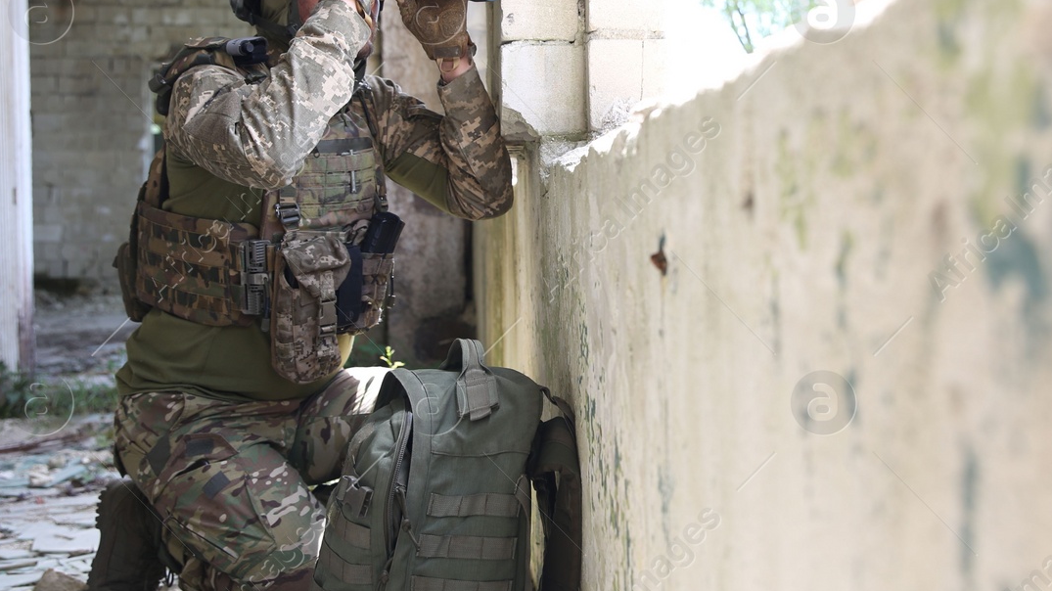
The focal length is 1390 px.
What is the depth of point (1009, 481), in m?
0.979
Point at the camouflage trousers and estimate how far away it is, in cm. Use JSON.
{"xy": [242, 487], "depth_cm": 241.0}
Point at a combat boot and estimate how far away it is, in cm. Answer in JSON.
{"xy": [126, 562], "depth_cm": 263.3}
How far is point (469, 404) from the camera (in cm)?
193.1
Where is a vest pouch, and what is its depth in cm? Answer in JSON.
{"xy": [306, 304], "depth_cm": 254.7}
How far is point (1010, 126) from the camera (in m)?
0.969
